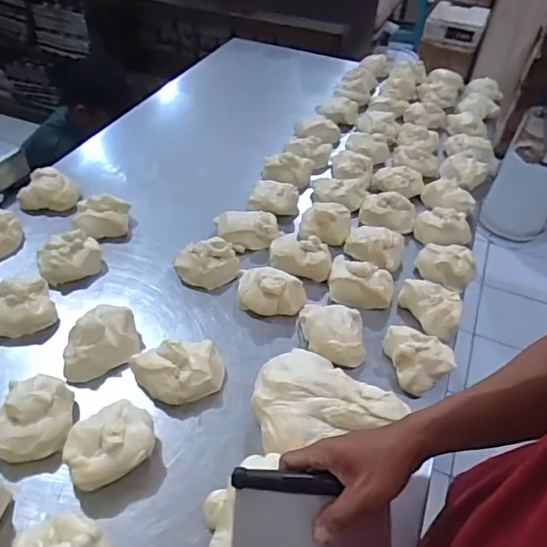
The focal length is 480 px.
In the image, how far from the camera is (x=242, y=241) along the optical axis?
885 millimetres

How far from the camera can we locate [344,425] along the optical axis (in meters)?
0.59

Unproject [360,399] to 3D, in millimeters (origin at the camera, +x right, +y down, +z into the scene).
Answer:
(112, 164, 623)

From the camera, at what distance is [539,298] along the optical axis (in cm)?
214.1

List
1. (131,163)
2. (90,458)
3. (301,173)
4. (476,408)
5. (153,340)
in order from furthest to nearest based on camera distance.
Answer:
(131,163) > (301,173) > (153,340) > (90,458) > (476,408)

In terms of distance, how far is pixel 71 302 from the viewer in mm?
792

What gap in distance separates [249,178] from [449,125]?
2.322 feet

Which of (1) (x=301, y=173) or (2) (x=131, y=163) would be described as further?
(2) (x=131, y=163)

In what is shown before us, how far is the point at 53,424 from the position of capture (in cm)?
59.2

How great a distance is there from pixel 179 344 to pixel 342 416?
0.24 m

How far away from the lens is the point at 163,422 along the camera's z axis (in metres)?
0.63

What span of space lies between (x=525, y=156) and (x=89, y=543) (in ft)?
7.77

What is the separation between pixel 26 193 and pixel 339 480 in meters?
0.80

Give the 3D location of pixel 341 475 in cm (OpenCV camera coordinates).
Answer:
(6.5, 19.1, 45.6)

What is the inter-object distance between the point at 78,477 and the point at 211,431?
0.16 meters

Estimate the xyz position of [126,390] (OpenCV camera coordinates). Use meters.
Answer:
(-0.210, 0.166, 0.687)

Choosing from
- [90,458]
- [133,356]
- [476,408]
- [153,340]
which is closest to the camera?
[476,408]

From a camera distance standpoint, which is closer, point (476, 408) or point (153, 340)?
point (476, 408)

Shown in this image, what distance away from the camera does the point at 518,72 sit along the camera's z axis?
234.8 cm

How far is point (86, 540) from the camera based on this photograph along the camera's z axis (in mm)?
486

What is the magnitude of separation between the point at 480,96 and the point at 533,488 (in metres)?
1.26

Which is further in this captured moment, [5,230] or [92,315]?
[5,230]

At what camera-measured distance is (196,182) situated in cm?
169.2
